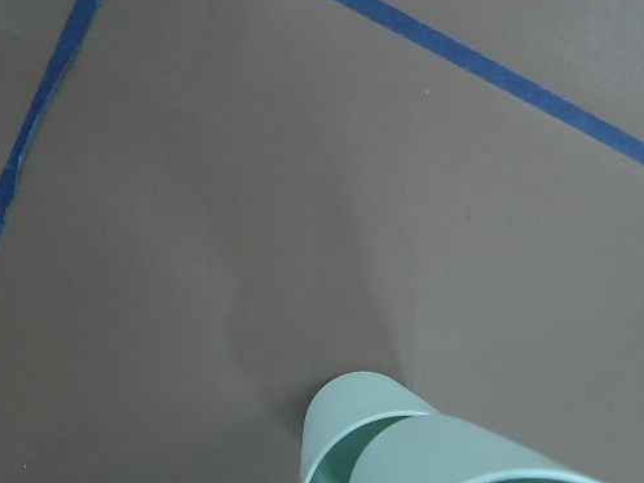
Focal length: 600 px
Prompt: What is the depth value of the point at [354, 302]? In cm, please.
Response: 28.9 centimeters

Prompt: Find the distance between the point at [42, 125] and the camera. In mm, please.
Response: 264 millimeters

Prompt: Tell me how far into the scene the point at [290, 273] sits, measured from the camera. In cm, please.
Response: 28.4 centimeters

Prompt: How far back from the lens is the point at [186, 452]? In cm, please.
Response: 28.5 centimeters

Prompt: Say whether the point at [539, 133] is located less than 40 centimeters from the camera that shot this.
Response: yes

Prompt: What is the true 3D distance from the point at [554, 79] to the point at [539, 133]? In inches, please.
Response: 1.0 inches

